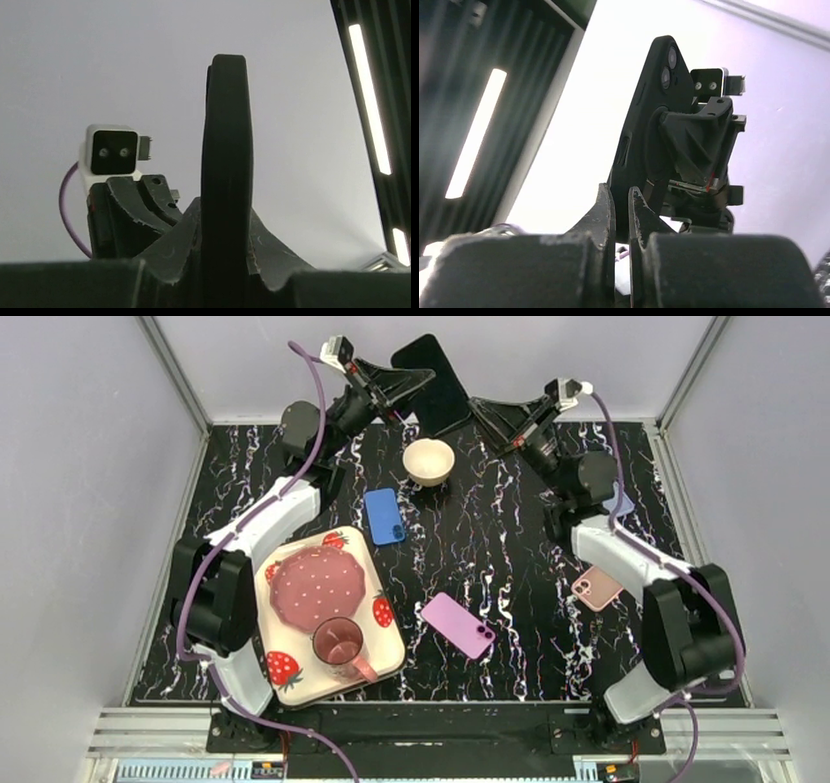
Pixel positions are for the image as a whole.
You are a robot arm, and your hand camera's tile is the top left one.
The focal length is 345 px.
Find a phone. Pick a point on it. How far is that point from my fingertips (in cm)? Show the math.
Where the fingertips would meet: pixel (225, 205), depth: about 14.9 cm
Phone: pixel (226, 148), depth: about 8.4 cm
Ahead = object depth - fingertip depth = 8.4 - 14.9 = -6.5 cm
Right of the fingertips: about 0.1 cm
Down from the fingertips: about -2.2 cm
Total distance = sqrt(ahead^2 + right^2 + down^2) = sqrt((-6.5)^2 + 0.1^2 + (-2.2)^2) = 6.9 cm
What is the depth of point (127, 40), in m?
0.67
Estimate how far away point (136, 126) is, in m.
0.72
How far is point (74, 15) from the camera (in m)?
0.64
